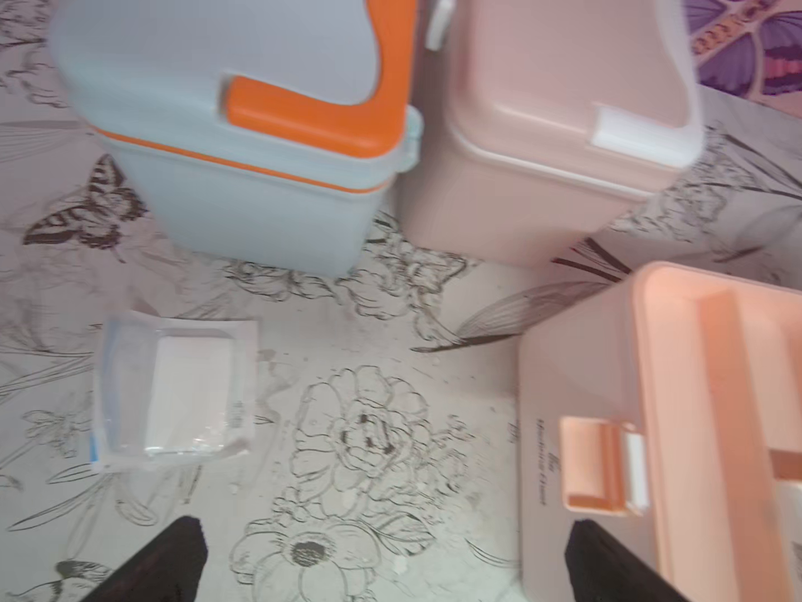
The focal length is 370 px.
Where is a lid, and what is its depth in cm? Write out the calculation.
Location: (270, 85)
Edge pixels: (68, 94), (407, 94)
Span in the image = 407 − 68 = 339 px
Physical span ≈ 14.0 cm
Distance from the camera = focal length × physical span / span in the image = 370 × 14.0 / 339 = 15.3 cm
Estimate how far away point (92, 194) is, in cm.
28.4
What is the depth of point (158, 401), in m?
0.253
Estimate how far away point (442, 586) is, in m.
0.270
